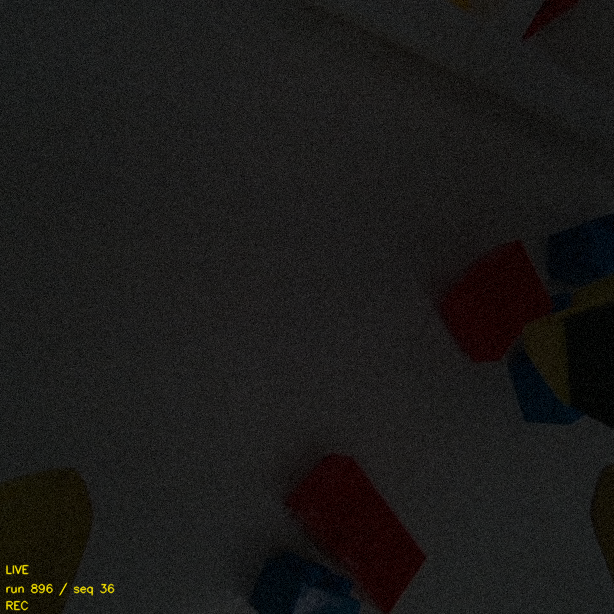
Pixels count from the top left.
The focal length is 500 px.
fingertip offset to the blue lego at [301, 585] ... 13 mm to the left / 105 mm down / 55 mm forward
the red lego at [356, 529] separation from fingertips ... 136 mm
